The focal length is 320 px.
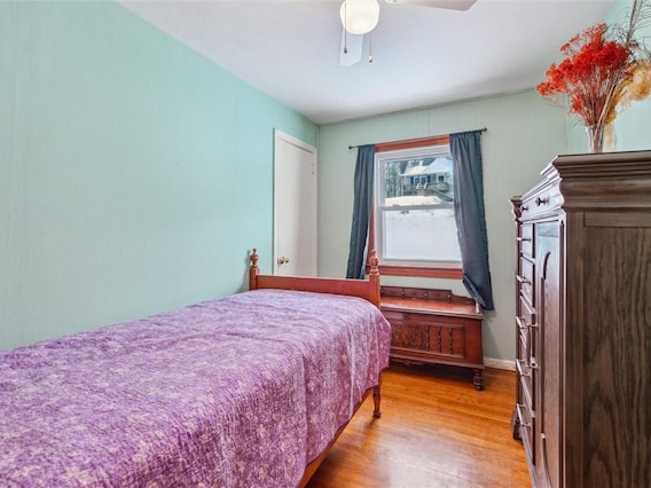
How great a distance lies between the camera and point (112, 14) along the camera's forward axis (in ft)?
5.95

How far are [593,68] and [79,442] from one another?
5.81ft

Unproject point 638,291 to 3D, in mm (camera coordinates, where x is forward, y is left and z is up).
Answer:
(659, -692, -104)

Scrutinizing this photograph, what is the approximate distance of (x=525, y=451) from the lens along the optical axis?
5.39 feet

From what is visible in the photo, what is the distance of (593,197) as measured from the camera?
683mm

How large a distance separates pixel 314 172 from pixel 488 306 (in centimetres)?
232

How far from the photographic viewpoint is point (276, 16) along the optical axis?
1.89 meters

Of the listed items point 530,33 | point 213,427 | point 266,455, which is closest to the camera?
point 213,427

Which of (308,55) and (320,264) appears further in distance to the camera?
(320,264)

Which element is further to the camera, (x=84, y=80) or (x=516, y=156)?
(x=516, y=156)

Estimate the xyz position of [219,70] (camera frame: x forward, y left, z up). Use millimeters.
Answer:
(2472, 807, 1336)

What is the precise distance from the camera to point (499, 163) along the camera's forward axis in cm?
285

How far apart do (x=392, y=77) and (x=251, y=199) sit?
157 centimetres

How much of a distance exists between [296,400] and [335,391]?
1.16ft

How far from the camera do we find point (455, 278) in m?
3.04

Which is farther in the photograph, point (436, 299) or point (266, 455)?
point (436, 299)

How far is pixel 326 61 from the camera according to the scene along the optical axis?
235 centimetres

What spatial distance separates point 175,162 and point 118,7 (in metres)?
0.86

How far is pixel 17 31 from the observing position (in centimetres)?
148

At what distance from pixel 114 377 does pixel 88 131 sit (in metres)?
1.35

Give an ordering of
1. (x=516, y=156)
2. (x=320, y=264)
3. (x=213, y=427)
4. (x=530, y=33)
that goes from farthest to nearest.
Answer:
(x=320, y=264), (x=516, y=156), (x=530, y=33), (x=213, y=427)

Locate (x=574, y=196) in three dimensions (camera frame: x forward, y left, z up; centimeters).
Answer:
(70, -58, 11)

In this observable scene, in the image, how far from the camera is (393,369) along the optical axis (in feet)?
9.66
